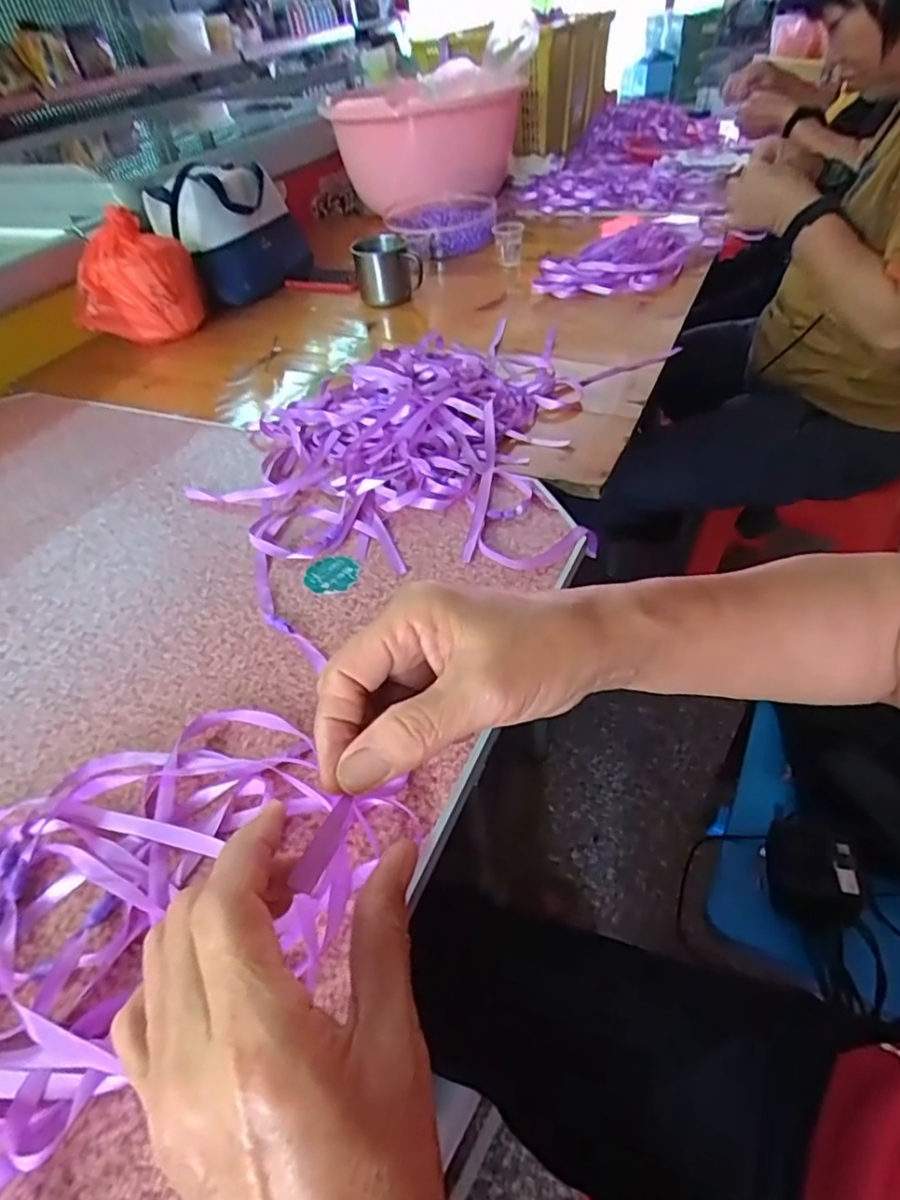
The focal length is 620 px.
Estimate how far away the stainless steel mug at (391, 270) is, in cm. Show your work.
Edge pixels: (386, 231), (386, 308)
Actual size ≈ 11.9 cm
Apparent size = 308 - 231 = 77 px
Depth = focal length · actual size / apparent size = 620 · 11.9 / 77 = 95.8 cm
